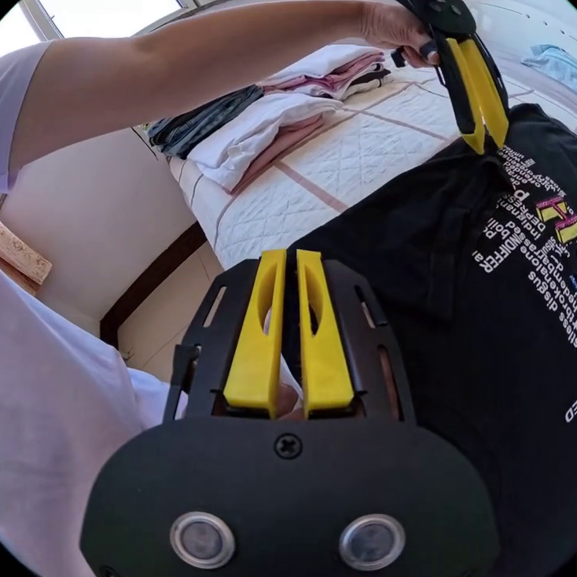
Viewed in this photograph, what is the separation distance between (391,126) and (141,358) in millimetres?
1694

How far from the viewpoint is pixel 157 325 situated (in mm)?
1320

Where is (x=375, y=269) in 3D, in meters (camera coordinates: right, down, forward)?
(0.073, -0.016, 0.176)

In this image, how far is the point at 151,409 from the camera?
230mm

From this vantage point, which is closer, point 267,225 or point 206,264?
point 267,225

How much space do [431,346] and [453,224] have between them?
4.49 inches

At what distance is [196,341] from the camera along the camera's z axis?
3.00 inches

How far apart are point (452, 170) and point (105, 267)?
1.73 metres

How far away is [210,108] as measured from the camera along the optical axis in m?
0.54

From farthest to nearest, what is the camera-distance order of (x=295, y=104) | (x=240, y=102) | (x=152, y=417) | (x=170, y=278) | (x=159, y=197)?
(x=170, y=278) → (x=159, y=197) → (x=240, y=102) → (x=295, y=104) → (x=152, y=417)

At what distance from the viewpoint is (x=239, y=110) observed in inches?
22.39

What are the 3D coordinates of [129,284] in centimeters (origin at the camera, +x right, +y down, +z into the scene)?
(-115.2, -1.9, 136.1)

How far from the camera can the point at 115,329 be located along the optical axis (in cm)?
151.0

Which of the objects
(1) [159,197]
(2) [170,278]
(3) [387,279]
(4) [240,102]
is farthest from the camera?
(2) [170,278]

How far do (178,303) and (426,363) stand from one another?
140.7cm

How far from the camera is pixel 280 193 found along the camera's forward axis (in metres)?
0.29

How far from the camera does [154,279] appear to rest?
142.7 centimetres

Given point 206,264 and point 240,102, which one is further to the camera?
point 206,264

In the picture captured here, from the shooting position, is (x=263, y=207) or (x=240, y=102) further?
(x=240, y=102)

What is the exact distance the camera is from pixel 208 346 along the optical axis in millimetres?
74

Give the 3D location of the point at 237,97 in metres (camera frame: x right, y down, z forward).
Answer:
(-0.172, -0.616, 0.542)

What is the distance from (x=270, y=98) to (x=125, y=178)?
102.1 centimetres

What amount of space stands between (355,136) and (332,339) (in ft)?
1.15
